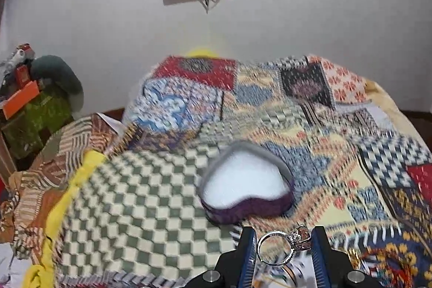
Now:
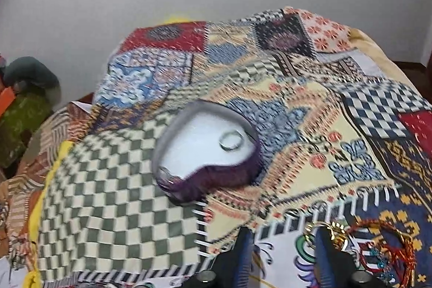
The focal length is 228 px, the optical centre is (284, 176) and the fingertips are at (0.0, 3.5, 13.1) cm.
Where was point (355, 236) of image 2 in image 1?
[366, 261]
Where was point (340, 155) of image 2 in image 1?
[356, 199]
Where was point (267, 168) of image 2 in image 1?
[297, 204]
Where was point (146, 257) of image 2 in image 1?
[184, 267]
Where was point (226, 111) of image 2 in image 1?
[264, 152]
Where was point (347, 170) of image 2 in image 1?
[362, 211]
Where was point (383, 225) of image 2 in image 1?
[388, 254]
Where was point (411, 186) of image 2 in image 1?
[412, 226]
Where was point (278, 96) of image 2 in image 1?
[305, 143]
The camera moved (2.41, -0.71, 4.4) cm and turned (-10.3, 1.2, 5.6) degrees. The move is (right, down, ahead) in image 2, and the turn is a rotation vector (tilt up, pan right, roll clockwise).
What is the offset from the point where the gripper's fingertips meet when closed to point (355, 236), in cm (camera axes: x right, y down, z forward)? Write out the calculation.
In image 1: (366, 261)
Lens distortion: too large to triangulate
Depth by eye ≈ 14.5 cm
Right of the camera ≈ 4.8 cm
Down from the camera ≈ 4.1 cm
Offset = (right, down, depth) − fingertips = (4.8, 4.1, 14.5) − (0.0, 3.5, 13.1) = (4.8, 0.6, 1.4) cm
Between the fingers? maybe
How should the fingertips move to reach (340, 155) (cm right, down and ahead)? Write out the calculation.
In image 1: (356, 199)
Lens distortion: too large to triangulate
Depth by eye ≈ 19.6 cm
Right of the camera = (x − centre x) × depth / focal length = (340 − 284) × 19.6 / 228 = 4.8 cm
Down from the camera = (y − centre y) × depth / focal length = (155 − 176) × 19.6 / 228 = -1.8 cm
Offset = (right, down, depth) − fingertips = (4.8, -1.8, 19.6) − (0.0, 3.5, 13.1) = (4.8, -5.3, 6.5) cm
Between the fingers? no
